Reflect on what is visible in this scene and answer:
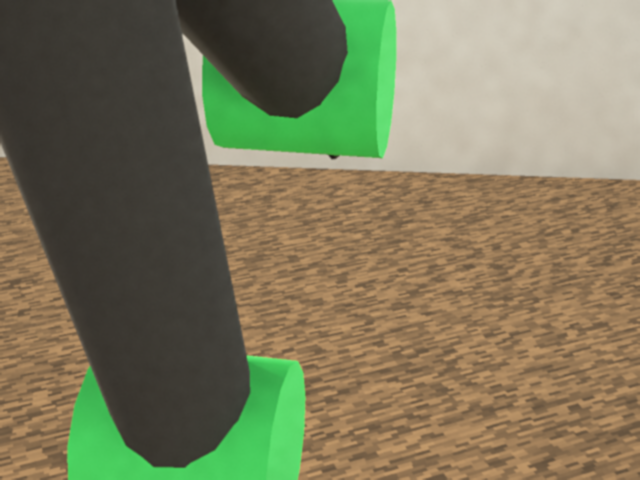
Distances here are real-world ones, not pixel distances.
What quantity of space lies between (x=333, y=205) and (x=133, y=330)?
9.788ft

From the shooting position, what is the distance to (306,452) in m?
2.071

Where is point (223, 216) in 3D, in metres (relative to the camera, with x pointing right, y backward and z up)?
(-0.335, -3.218, 0.082)

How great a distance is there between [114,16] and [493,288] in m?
2.578

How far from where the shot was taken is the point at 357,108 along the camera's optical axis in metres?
0.451

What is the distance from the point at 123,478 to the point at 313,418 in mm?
1817

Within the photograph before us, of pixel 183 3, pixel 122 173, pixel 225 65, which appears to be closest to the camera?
pixel 122 173

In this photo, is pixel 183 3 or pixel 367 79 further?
pixel 367 79

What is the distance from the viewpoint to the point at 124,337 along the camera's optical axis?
0.327 meters

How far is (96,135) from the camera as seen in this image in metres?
0.263

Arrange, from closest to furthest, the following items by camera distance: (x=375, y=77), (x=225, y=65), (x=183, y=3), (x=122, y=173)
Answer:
(x=122, y=173), (x=183, y=3), (x=225, y=65), (x=375, y=77)

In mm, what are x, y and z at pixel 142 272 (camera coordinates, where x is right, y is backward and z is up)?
(-58, -305, -11)

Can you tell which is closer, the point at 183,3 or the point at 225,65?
the point at 183,3

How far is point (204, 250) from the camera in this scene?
1.049 feet

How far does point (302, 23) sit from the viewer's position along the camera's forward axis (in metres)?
0.381

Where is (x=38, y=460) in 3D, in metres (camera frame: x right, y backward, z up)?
(-0.622, -2.048, -0.488)

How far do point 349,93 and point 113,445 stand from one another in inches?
7.72

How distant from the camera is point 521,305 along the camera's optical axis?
8.721 ft

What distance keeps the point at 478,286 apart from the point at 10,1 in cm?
259.5

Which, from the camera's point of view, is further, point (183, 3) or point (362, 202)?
point (362, 202)

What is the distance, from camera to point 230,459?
1.263ft

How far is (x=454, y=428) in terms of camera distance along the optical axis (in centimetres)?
214.7

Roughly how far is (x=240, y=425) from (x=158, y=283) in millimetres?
101
